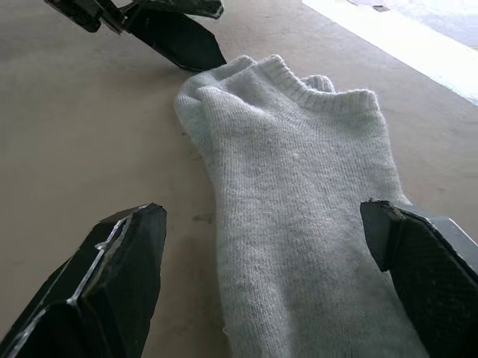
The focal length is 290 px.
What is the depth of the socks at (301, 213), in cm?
11.8
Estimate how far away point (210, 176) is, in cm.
13.5
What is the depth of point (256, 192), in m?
0.118
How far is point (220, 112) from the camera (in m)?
0.143
